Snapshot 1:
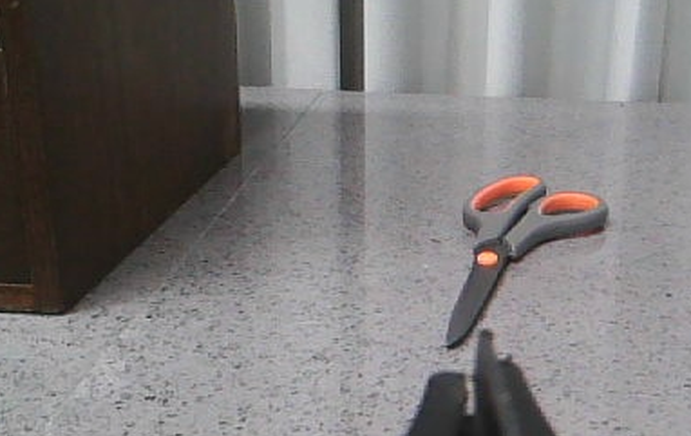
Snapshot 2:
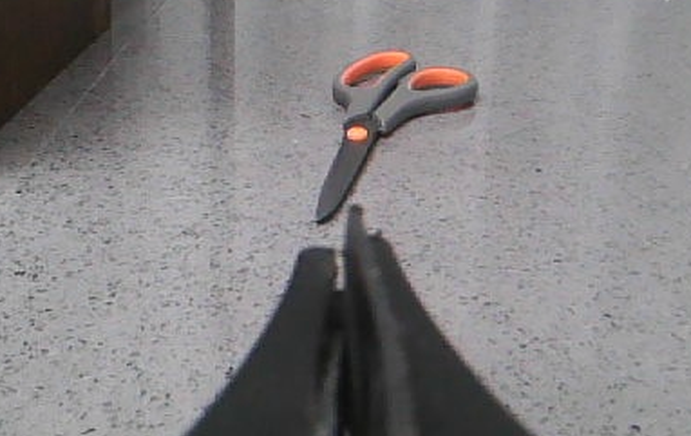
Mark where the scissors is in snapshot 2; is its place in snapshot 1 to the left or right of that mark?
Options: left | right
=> right
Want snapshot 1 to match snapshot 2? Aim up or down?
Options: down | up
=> down
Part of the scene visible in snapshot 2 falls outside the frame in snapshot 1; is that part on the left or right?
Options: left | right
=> right
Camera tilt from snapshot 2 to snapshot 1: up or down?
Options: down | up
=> up
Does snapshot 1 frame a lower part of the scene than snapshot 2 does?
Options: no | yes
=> no
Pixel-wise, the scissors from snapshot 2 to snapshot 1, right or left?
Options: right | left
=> right
